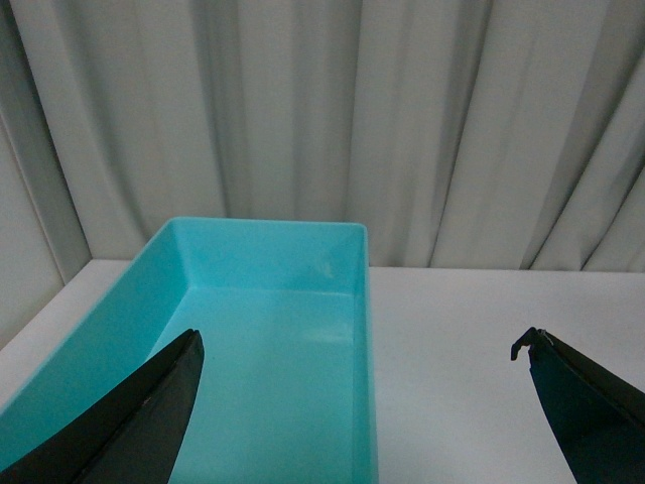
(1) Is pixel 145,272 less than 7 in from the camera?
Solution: no
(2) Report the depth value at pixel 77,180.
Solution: roughly 522 mm
